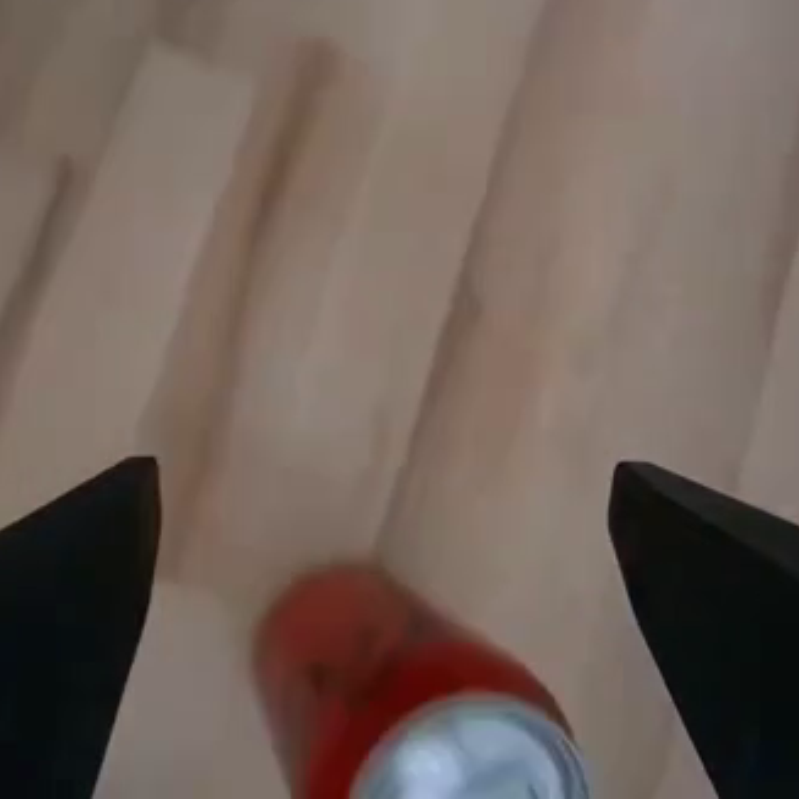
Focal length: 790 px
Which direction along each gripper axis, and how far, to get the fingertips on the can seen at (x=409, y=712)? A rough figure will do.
It needs 0 inches to the right, 3 inches down and 1 inch forward.
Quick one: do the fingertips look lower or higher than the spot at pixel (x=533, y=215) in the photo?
In the photo, the fingertips appear lower than the spot at pixel (x=533, y=215).
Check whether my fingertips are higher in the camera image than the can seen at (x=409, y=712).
Yes.
